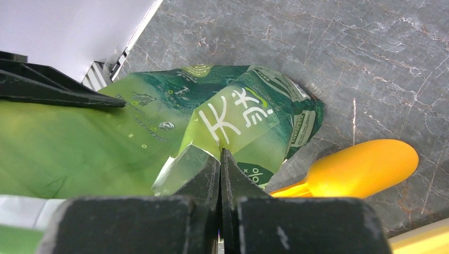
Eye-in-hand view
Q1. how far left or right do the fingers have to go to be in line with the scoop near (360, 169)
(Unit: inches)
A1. Right by 6.0in

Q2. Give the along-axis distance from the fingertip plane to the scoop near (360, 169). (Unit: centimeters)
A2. 3.9cm

